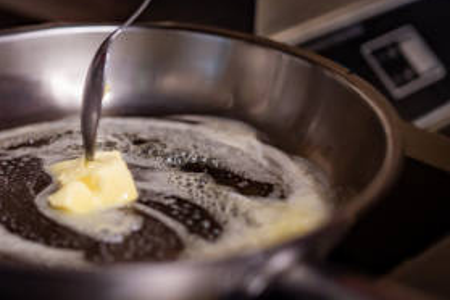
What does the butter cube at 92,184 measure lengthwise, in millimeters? 38 millimeters.
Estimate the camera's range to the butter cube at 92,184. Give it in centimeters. 59.5 centimeters.
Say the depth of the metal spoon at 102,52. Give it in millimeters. 630 millimeters.
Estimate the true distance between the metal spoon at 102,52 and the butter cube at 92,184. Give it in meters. 0.070 meters.
